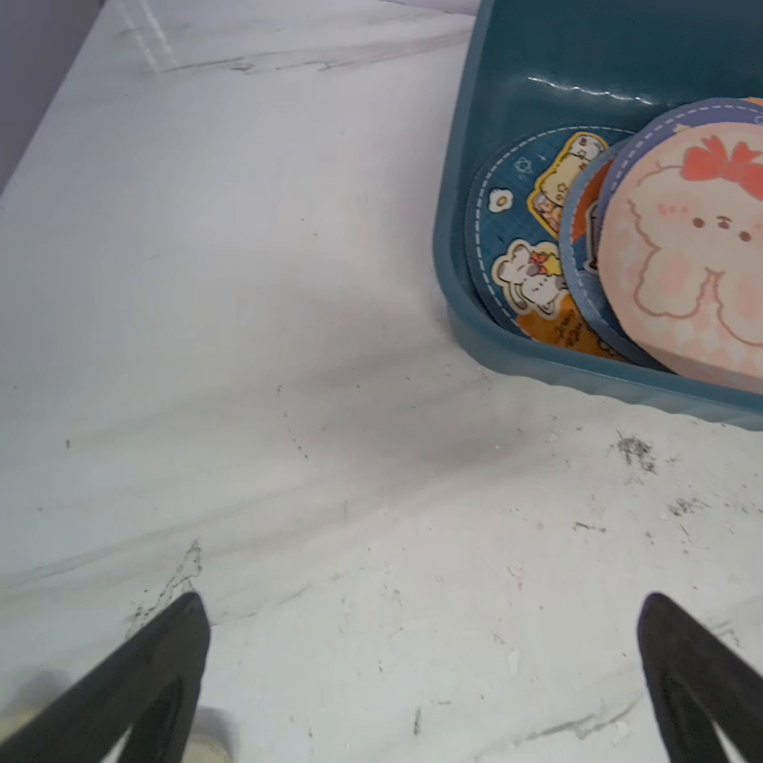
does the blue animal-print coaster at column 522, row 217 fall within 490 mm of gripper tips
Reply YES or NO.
YES
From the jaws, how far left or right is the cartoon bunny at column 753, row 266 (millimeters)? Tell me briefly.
175 mm right to line up with the cartoon bunny at column 753, row 266.
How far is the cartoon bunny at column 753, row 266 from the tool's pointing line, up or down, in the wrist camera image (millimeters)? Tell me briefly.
Moving 33 mm up aligns it.
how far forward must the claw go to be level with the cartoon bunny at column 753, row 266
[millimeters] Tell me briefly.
Approx. 170 mm.
